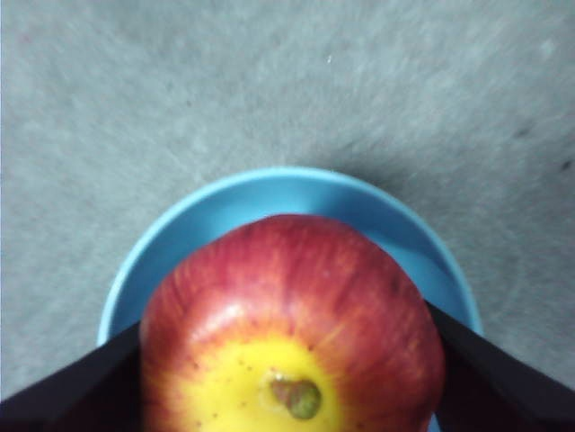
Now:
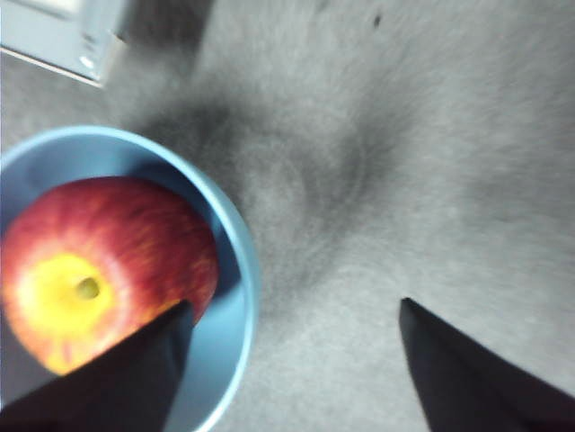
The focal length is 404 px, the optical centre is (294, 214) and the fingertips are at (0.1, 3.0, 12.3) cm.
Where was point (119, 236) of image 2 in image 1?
[386, 325]
